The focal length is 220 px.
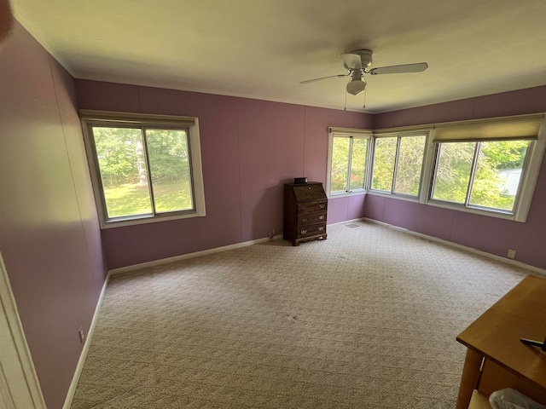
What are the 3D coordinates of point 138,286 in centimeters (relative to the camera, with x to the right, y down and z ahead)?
(-164, 100, 274)

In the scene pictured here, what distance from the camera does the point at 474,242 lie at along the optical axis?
3.59m

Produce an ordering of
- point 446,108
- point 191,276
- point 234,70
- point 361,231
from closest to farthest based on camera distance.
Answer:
point 234,70, point 191,276, point 446,108, point 361,231

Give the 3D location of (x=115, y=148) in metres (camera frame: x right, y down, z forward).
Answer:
(-1.99, -0.71, 2.84)

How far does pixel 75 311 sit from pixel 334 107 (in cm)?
470

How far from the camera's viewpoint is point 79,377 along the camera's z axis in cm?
163

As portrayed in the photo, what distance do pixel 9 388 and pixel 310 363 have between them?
168 cm

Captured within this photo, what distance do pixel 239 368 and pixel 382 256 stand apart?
2.74 meters

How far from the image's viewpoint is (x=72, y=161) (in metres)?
2.08

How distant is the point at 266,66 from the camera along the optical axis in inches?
92.9

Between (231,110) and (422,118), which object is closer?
(231,110)

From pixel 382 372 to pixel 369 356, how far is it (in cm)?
14

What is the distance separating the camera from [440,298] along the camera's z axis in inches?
98.5

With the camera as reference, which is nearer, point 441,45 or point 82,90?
point 441,45

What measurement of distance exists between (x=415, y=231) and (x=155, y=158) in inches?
187

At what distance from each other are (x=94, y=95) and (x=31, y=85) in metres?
1.29

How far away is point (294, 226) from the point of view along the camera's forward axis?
3941 millimetres

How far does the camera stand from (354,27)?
1.61 meters

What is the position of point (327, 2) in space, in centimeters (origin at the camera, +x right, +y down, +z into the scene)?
(32, -121, 134)

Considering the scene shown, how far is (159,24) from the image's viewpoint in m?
1.57

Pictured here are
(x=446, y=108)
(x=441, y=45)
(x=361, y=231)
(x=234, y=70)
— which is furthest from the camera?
(x=361, y=231)

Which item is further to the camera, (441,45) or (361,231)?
(361,231)

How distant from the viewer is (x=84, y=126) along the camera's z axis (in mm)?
2553
